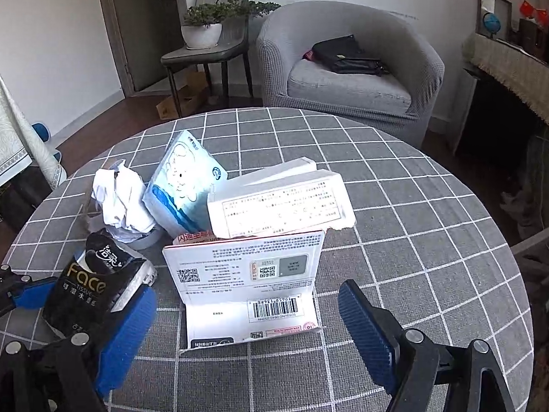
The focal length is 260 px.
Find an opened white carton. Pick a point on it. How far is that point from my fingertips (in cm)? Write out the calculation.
Where the fingertips would meet: at (248, 284), depth ≈ 12.9 cm
Opened white carton: at (247, 278), depth ≈ 12.9 cm
Ahead = object depth - fingertip depth = 12.9 - 12.9 = 0.0 cm
Right of the fingertips ≈ 0.0 cm
Down from the fingertips ≈ -0.3 cm
Total distance = √(ahead² + right² + down²) = √(0.0² + 0.0² + (-0.3)²) = 0.3 cm
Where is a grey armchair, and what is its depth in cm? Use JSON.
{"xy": [350, 74], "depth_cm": 87.7}
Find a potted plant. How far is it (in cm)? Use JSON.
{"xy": [205, 27], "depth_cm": 106.8}
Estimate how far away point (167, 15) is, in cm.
201.2
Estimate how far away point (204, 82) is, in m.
1.583
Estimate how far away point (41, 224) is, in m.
0.211
